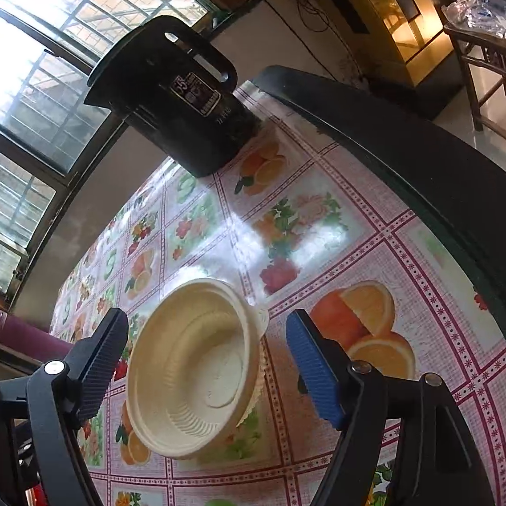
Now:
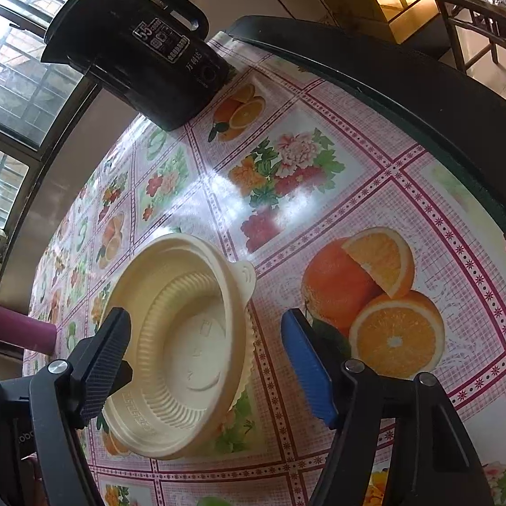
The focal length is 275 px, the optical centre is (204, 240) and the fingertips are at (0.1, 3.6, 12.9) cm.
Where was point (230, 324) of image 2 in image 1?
[247, 353]
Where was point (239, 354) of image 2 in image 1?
[252, 378]
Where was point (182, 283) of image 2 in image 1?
[207, 319]
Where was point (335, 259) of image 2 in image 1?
[333, 305]
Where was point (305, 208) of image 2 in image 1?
[313, 261]
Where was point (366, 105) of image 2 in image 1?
[372, 172]
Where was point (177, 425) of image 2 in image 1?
[194, 435]
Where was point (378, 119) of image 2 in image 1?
[380, 185]
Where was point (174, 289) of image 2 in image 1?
[200, 324]
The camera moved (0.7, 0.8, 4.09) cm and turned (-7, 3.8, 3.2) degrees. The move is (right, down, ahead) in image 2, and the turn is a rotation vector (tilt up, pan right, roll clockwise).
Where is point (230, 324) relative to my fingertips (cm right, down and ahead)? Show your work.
In image 1: (247, 353)
Lens distortion: too large to triangulate
Depth by eye: about 11.5 cm
Right of the camera: about 1.1 cm
Down from the camera: about 3.7 cm
From the fingertips = (right, down, depth) - fingertips = (1.1, 3.7, 11.5) - (0.1, 3.6, 12.9) = (1.0, 0.1, -1.4) cm
Between the fingers? yes
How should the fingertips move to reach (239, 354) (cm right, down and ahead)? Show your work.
In image 1: (252, 378)
Lens distortion: too large to triangulate
Depth by eye: about 11.0 cm
Right of the camera: about 1.5 cm
Down from the camera: about 4.9 cm
From the fingertips = (right, down, depth) - fingertips = (1.5, 4.9, 11.0) - (0.1, 3.6, 12.9) = (1.4, 1.3, -1.9) cm
Between the fingers? yes
